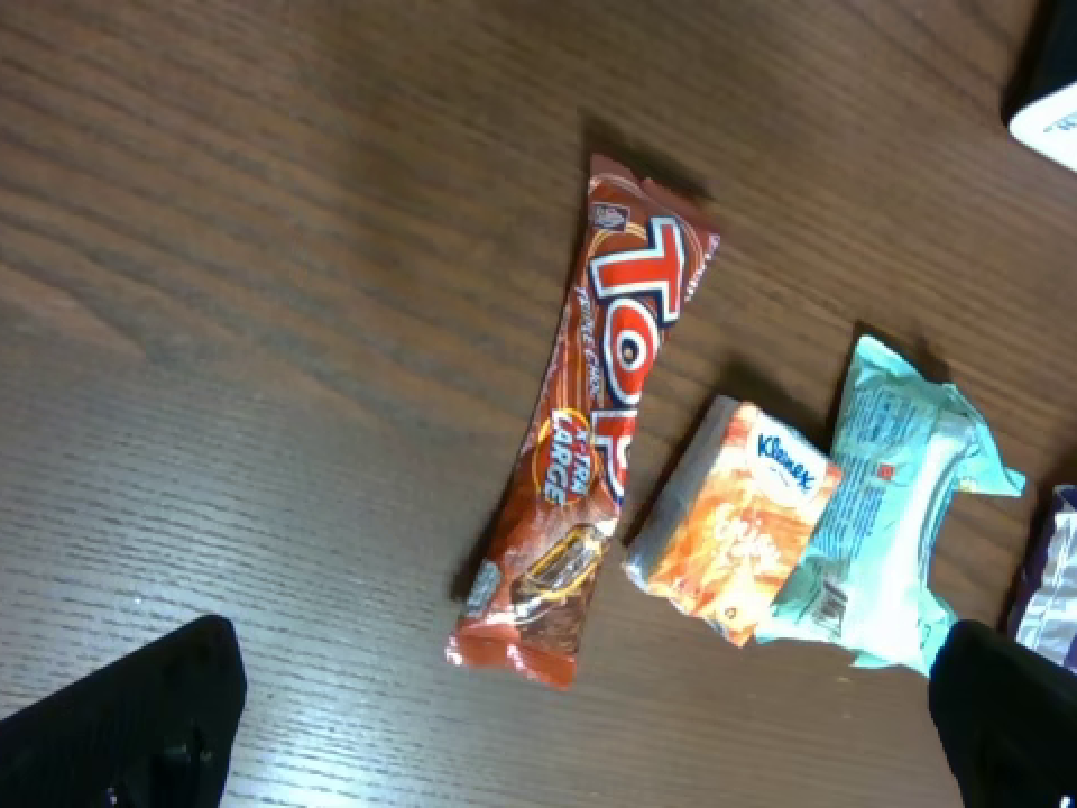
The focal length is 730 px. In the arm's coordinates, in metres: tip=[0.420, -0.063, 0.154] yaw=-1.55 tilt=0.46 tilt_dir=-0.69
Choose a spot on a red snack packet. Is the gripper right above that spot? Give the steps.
Red snack packet: at (649, 245)
Where the gripper would land: (432, 454)
Gap right in the image ≈ 0.063 m
Gap up in the image ≈ 0.069 m
Image right, in the arm's axes = (cos(yaw), sin(yaw)) = (cos(-1.55), sin(-1.55)) = (0.021, -1.000)
Image up, in the arm's axes = (-sin(yaw), cos(yaw)) = (1.000, 0.021)
Move = gap right * image right + gap up * image up = 0.063 * (0.021, -1.000) + 0.069 * (1.000, 0.021) = (0.070, -0.062) m
Goal = tip + move = (0.420, -0.063) + (0.070, -0.062) = (0.490, -0.125) m
Length of the move = sqrt(0.070^2 + (-0.062)^2) = 0.094 m
Lined up (within 0.02 m)? 0.094 >= 0.02, so no
